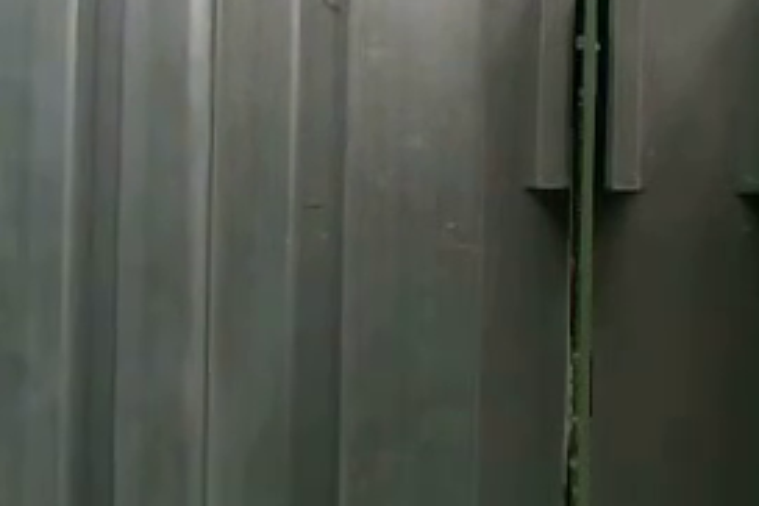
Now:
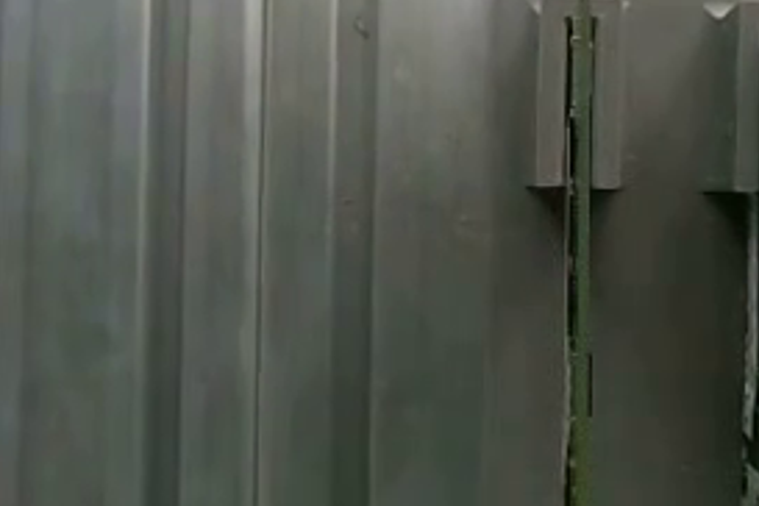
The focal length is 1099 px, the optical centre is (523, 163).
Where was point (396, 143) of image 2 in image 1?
[370, 137]
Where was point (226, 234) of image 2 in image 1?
[168, 247]
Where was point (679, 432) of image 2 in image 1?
[710, 485]
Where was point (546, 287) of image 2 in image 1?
[550, 310]
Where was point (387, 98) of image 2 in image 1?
[360, 84]
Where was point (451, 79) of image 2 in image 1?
[436, 61]
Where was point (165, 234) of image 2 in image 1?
[96, 247]
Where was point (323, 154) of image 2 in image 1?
[284, 150]
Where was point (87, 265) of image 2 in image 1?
[3, 283]
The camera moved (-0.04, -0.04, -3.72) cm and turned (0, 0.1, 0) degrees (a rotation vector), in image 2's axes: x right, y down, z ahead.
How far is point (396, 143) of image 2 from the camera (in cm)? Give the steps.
Match in image 1: (370, 137)
Lens distortion: small
With the camera's turn undone = (370, 137) rotated by (0, -0.1, 0) degrees = (368, 137)
Disparity in x = 368 - 396 = -28 px
Pixels from centre = 368 - 523 = -155 px
Depth = (focal length * move right - pixels from centre * move ahead) / disparity = (1099 * (-0.04) - (-155) * (-3.72)) / (-28) = (-43.96 - 576.6) / (-28) = -620.56 / (-28) = 22.2 cm
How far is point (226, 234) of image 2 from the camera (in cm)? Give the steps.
Match in image 1: (168, 247)
Lens distortion: small
With the camera's turn undone = (168, 247) rotated by (0, -0.1, 0) degrees = (166, 247)
Disparity in x = 166 - 226 = -60 px
Pixels from centre = 166 - 523 = -357 px
Depth = (focal length * move right - pixels from centre * move ahead) / disparity = (1099 * (-0.04) - (-357) * (-3.72)) / (-60) = (-43.96 - 1328.04) / (-60) = -1372 / (-60) = 22.9 cm
